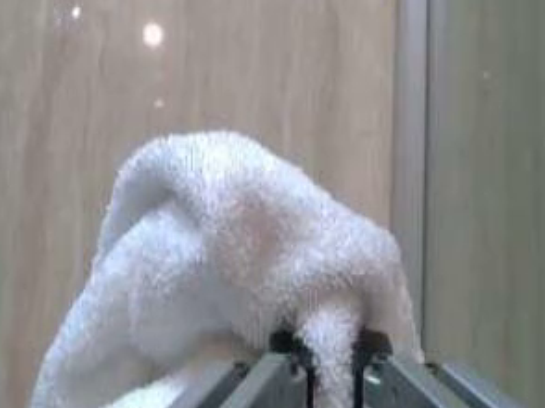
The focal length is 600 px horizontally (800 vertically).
### Kindly provide the distance between pixel (191, 292) and pixel (323, 255). Give it in meters. No need to be exact. Number only.
0.04

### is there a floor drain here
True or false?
False

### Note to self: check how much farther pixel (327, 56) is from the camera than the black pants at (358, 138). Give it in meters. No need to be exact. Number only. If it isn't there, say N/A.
N/A

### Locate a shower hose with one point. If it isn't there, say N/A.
N/A

### Locate the towel and estimate the distance from the camera (meters). If it isn't there, say N/A.
(199, 271), 0.19 m

### Range to pixel (364, 373) (meters)? No need to be exact. Number only.
0.17

